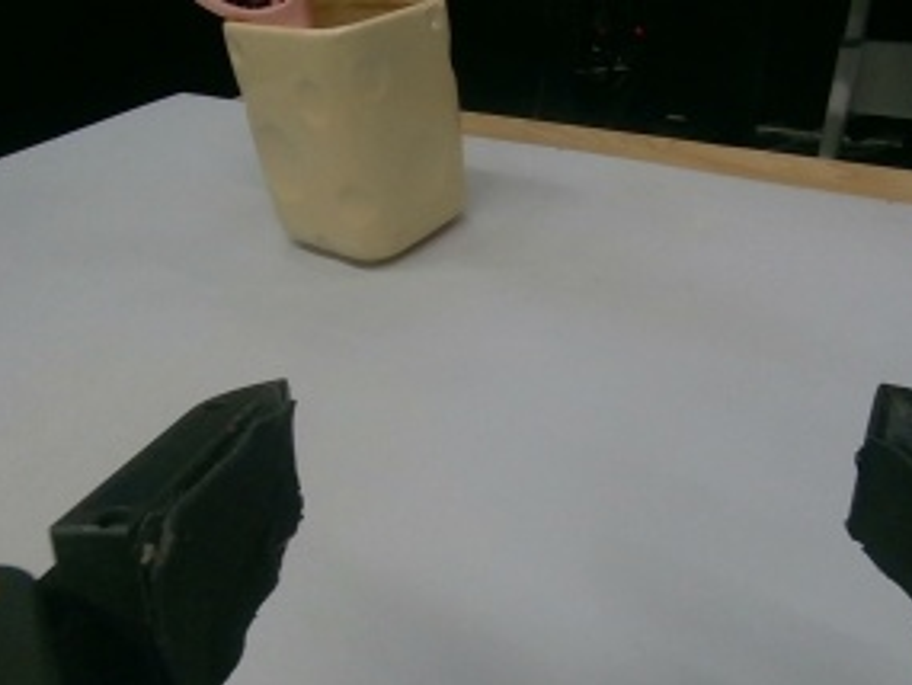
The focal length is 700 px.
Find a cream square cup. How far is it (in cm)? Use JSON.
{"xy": [347, 81], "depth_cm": 29.5}
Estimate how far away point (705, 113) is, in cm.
179.9
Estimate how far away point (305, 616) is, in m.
0.196
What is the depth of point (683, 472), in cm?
22.8
